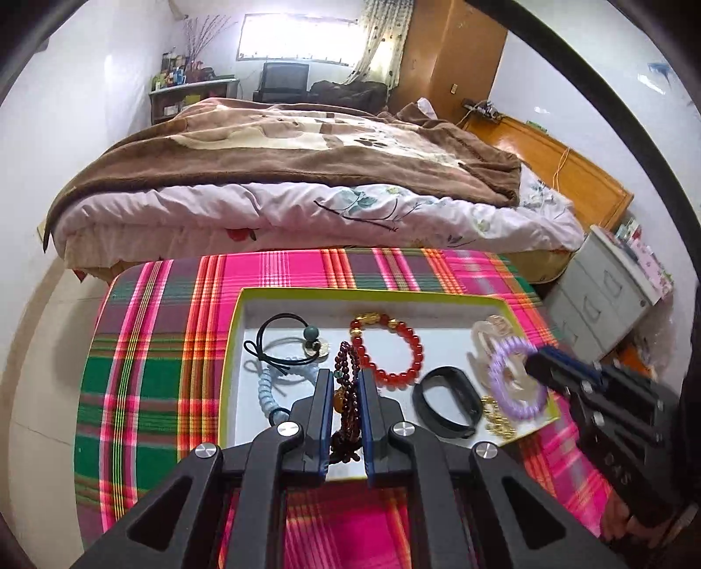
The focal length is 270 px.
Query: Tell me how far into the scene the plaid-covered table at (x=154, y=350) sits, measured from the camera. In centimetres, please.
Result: About 19.0 centimetres from the camera.
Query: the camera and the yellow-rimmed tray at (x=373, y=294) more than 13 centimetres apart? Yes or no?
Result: yes
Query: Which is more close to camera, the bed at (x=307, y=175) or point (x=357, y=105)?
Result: The bed at (x=307, y=175) is nearer.
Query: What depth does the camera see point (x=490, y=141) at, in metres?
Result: 1.484 metres.
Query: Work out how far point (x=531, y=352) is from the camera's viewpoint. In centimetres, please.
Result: Point (x=531, y=352) sits about 14.2 centimetres away.
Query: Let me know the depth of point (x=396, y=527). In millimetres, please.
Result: Roughly 138 millimetres.
